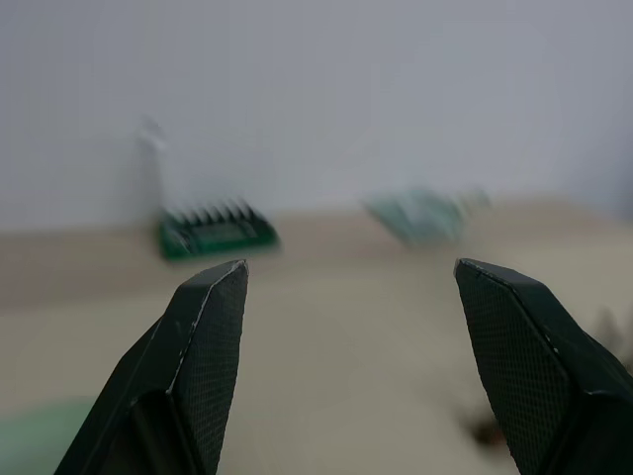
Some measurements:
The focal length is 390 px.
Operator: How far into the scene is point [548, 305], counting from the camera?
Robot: 0.071 m
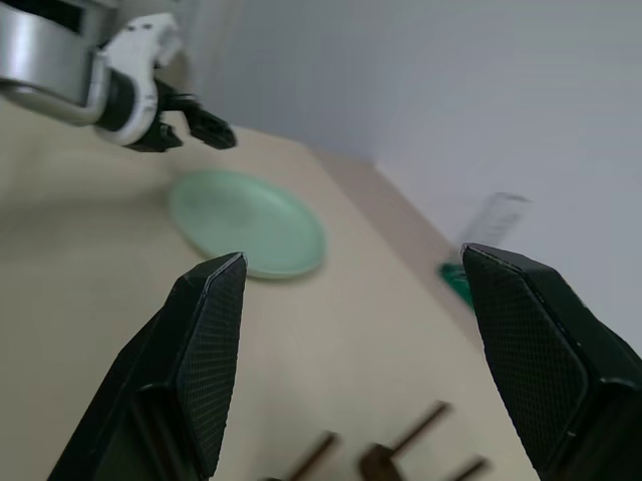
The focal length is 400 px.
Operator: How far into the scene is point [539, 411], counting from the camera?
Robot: 0.069 m
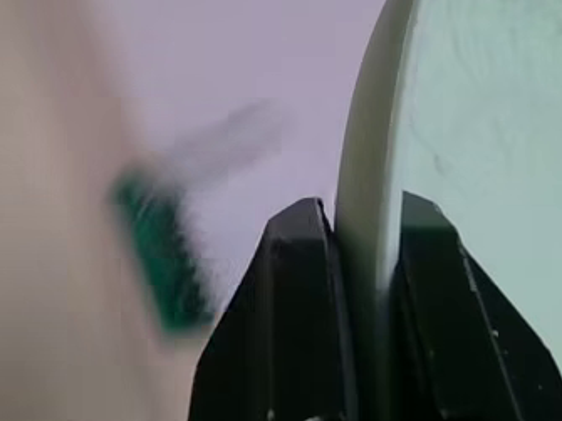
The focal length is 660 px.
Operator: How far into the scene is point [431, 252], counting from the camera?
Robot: 0.074 m
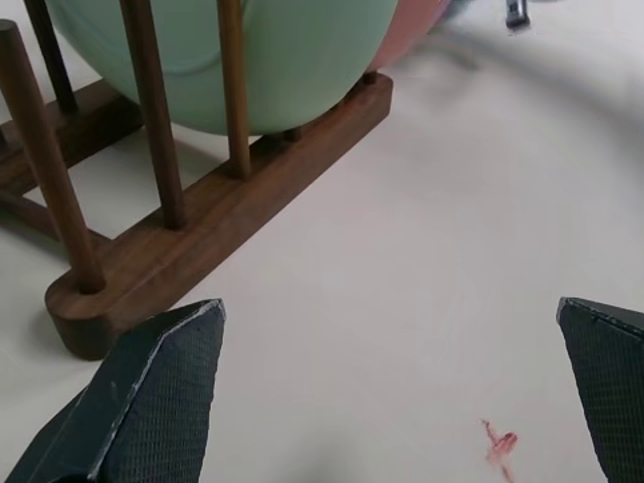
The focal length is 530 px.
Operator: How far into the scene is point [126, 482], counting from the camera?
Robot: 0.061 m
